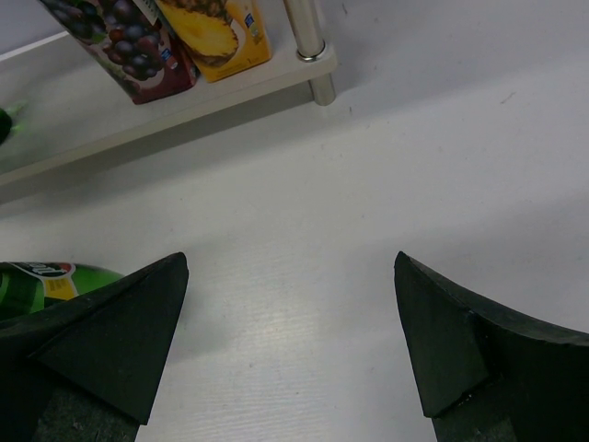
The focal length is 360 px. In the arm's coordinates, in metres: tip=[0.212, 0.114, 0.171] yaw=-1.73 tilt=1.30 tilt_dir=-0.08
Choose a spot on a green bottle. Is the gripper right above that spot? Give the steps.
Green bottle: at (31, 285)
Where the gripper would land: (352, 320)
Gap right in the picture ≈ -0.179 m
Gap up in the picture ≈ 0.007 m
Picture right, in the arm's axes = (cos(yaw), sin(yaw)) = (cos(-1.73), sin(-1.73)) = (-0.159, -0.987)
Picture up, in the arm's axes = (-sin(yaw), cos(yaw)) = (0.987, -0.159)
Move = gap right * picture right + gap up * picture up = -0.179 * (-0.159, -0.987) + 0.007 * (0.987, -0.159) = (0.035, 0.176) m
Target = tip + move = (0.212, 0.114) + (0.035, 0.176) = (0.247, 0.290) m
Distance to move = sqrt(0.035^2 + 0.176^2) = 0.179 m
Lined up (within 0.02 m)? 0.179 >= 0.02, so no
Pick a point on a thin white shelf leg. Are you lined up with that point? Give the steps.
Thin white shelf leg: at (314, 51)
Where the gripper would land: (352, 320)
Gap right in the picture ≈ -0.013 m
Gap up in the picture ≈ 0.230 m
Picture right, in the arm's axes = (cos(yaw), sin(yaw)) = (cos(-1.73), sin(-1.73)) = (-0.159, -0.987)
Picture up, in the arm's axes = (-sin(yaw), cos(yaw)) = (0.987, -0.159)
Move = gap right * picture right + gap up * picture up = -0.013 * (-0.159, -0.987) + 0.230 * (0.987, -0.159) = (0.229, -0.024) m
Target = tip + move = (0.212, 0.114) + (0.229, -0.024) = (0.441, 0.090) m
Distance to move = sqrt(0.229^2 + (-0.024)^2) = 0.230 m
Lined up (within 0.02 m)? 0.230 >= 0.02, so no
